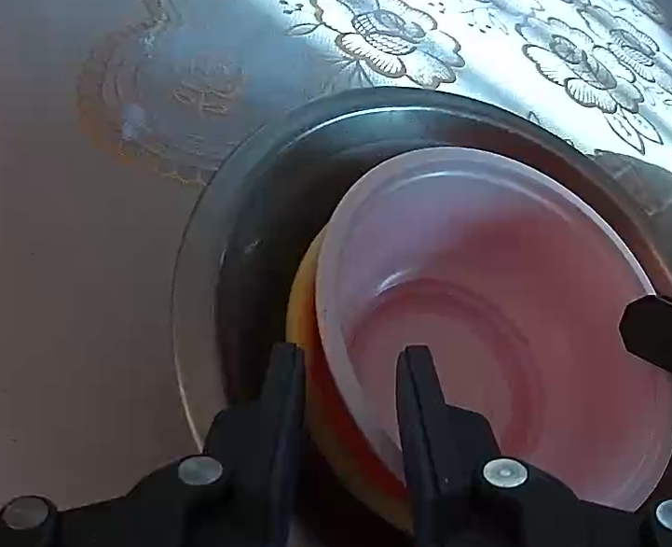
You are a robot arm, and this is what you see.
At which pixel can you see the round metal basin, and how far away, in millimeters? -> (211, 287), 130 millimetres
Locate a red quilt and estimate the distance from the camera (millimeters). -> I can't spot any red quilt.
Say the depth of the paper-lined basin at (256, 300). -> I don't see any paper-lined basin in this image.
